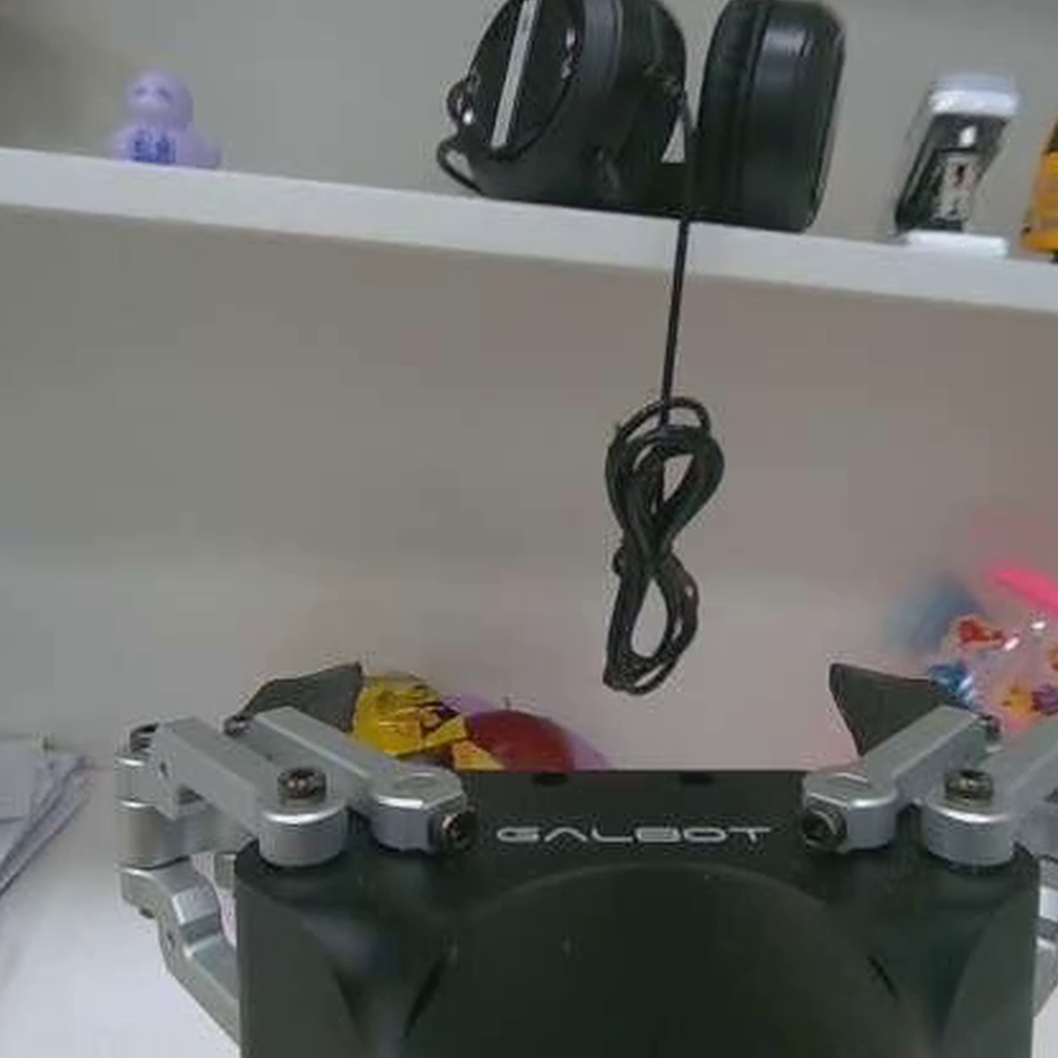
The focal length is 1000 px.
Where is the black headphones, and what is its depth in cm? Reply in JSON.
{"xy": [639, 67], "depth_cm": 36.7}
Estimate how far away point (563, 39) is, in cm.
37.5
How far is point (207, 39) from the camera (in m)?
0.547
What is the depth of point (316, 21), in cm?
55.3
